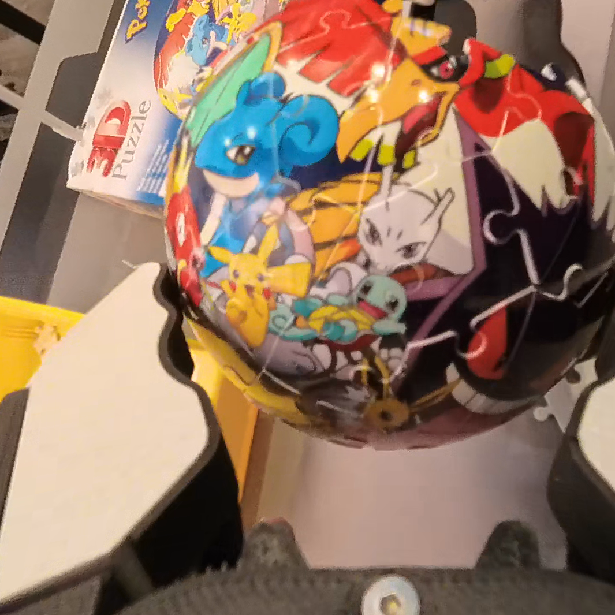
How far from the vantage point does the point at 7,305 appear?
25.0 centimetres

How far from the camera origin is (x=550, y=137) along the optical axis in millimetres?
80

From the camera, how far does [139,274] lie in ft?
0.391

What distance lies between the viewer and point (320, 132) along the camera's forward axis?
0.084 metres

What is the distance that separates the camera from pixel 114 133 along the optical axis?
0.325 metres

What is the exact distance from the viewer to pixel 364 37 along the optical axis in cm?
8.6

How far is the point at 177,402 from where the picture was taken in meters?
0.084

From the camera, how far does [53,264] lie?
1.515 ft
